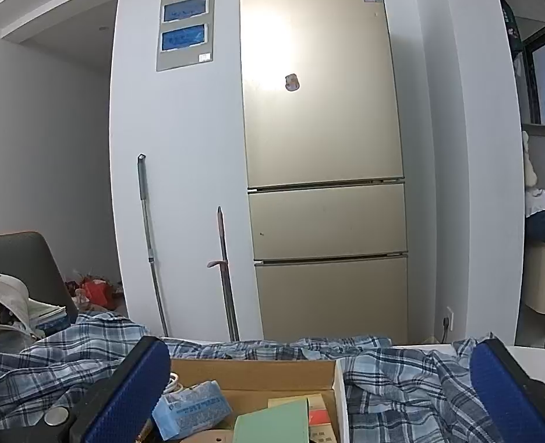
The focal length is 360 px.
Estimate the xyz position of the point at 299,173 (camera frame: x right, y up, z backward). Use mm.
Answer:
(88, 158, -1178)

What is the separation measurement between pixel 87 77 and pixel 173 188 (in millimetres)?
2407

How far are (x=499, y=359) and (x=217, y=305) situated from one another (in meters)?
1.833

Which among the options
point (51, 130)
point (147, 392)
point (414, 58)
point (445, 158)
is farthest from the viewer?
point (51, 130)

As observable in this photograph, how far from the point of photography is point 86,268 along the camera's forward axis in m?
3.226

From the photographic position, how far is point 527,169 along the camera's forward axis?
1103mm

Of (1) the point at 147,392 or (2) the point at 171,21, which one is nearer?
(1) the point at 147,392

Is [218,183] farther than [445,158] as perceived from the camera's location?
Yes

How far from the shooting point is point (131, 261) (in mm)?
1898

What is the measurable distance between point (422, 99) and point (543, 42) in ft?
2.911

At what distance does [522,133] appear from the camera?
1.097m

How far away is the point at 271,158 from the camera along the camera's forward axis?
3.906 ft

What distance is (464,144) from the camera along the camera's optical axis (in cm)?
116.7

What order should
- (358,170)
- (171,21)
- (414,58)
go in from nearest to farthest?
(358,170)
(414,58)
(171,21)

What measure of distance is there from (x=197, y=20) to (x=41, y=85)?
1939 mm

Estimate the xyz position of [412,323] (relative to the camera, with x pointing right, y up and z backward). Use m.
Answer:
(0.702, -0.517, -1.663)

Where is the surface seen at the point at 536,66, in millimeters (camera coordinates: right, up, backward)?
(1417, 890, -1439)

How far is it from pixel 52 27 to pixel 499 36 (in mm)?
3044

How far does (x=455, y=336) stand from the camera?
1.331 meters

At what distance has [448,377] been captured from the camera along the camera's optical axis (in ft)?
0.974

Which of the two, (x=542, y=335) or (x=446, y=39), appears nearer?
(x=446, y=39)

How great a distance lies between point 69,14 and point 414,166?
265.7 cm

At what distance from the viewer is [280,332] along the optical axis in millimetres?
1249
